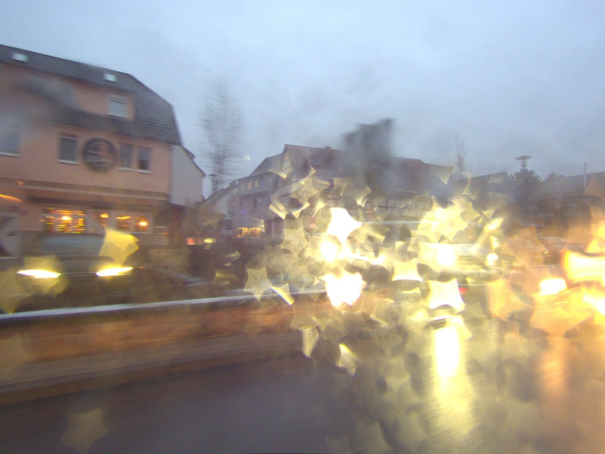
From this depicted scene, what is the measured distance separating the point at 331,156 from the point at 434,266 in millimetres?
31634

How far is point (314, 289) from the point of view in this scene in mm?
7064

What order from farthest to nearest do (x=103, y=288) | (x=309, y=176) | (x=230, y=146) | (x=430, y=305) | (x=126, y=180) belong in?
(x=309, y=176), (x=126, y=180), (x=230, y=146), (x=430, y=305), (x=103, y=288)

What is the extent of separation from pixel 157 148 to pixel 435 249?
17.0m

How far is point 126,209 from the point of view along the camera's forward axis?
65.7ft

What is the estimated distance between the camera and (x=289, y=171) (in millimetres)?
37992

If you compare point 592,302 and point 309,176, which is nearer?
point 592,302

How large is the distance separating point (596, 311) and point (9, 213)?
21.8 m

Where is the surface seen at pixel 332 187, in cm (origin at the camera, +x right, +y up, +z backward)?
(294, 363, -3627)

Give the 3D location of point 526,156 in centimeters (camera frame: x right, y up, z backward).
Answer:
(1046, 318, -1789)

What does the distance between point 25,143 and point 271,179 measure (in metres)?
29.8

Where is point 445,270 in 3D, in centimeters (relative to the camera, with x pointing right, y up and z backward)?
(368, -108, -975)

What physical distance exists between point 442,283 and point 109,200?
56.5 feet

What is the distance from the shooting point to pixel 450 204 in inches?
777

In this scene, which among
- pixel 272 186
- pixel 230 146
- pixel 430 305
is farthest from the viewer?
pixel 272 186

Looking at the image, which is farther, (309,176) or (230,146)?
(309,176)

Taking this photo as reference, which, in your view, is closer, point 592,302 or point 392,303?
point 592,302

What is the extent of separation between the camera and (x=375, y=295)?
686cm

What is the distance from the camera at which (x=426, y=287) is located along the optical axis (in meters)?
10.2

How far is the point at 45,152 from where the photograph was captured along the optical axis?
1772 centimetres

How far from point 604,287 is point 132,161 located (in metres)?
20.5

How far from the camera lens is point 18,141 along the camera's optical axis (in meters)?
17.1

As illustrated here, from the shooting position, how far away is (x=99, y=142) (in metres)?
19.1
